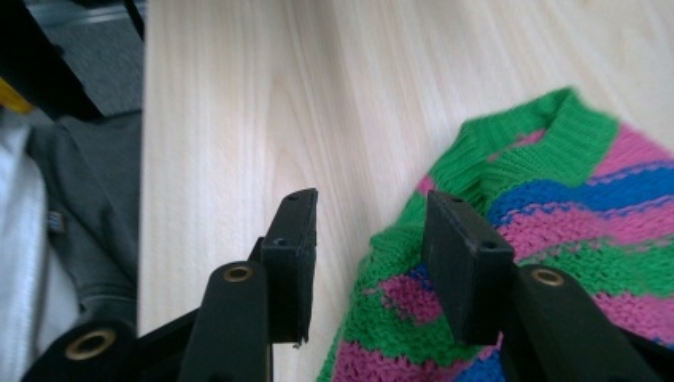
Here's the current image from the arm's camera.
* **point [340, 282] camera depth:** 0.143 meters
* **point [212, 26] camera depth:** 0.195 meters
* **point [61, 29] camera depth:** 1.038 meters
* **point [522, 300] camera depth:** 0.061 meters
